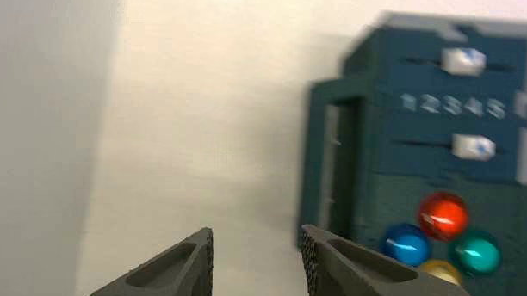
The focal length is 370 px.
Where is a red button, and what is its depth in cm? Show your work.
Pixel: (443, 210)
Opposite edges: (421, 227), (465, 205)
Apparent span = √((465 - 421)² + (227 - 205)²) = 49 px
Actual span ≈ 3.2 cm
Depth = focal length × actual span / apparent span = 370 × 3.2 / 49 = 24.2 cm
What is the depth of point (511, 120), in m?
0.254
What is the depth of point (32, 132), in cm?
25.6
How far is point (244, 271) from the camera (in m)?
0.342
